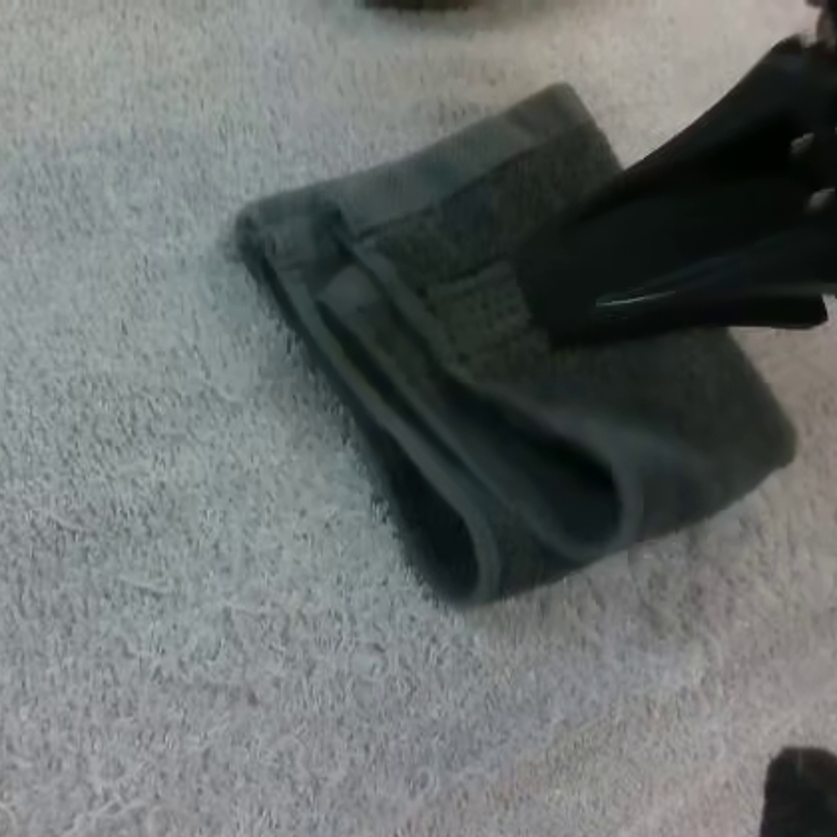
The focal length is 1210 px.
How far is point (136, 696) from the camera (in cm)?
28.0
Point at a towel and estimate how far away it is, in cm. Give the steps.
Pixel: (525, 457)
Endpoints: (413, 156), (629, 544)
Span in the image = sqrt((629 - 413)^2 + (544 - 156)^2) = 444 px
Physical span: about 13.3 cm
Depth = focal length * physical span / span in the image = 1210 * 13.3 / 444 = 36.2 cm
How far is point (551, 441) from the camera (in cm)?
33.5
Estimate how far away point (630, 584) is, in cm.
36.6
